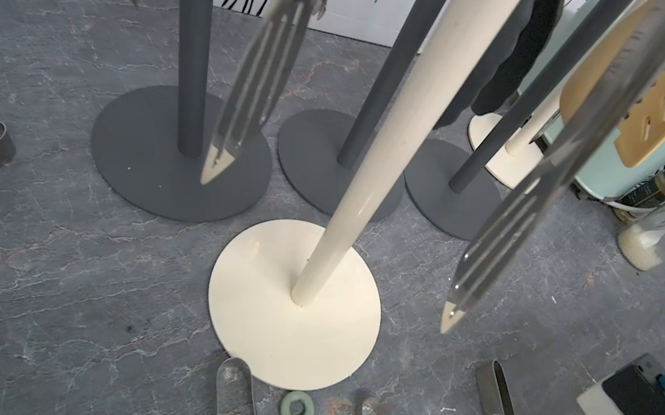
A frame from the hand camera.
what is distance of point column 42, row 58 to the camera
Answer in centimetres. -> 36.4 cm
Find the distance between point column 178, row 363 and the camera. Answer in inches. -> 10.1 in
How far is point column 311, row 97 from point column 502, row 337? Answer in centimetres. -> 31.9 cm
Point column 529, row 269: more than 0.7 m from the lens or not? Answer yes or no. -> No
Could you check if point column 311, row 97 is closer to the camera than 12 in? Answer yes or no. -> No
